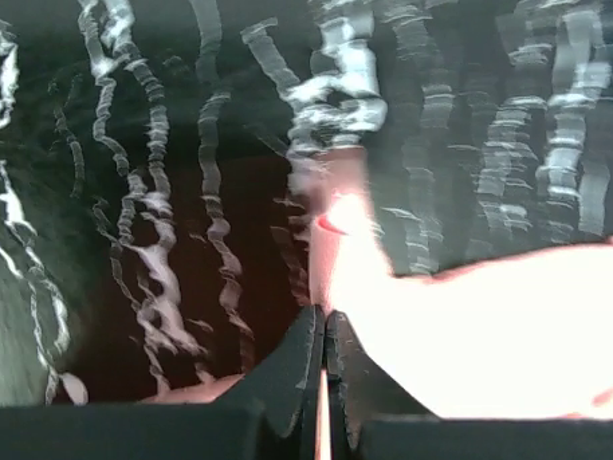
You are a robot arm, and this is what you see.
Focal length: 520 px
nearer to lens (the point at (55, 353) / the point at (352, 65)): the point at (55, 353)
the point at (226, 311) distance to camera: 29.9 cm
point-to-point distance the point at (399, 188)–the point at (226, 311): 13.5 cm
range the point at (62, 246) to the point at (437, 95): 24.1 cm
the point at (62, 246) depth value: 25.8 cm
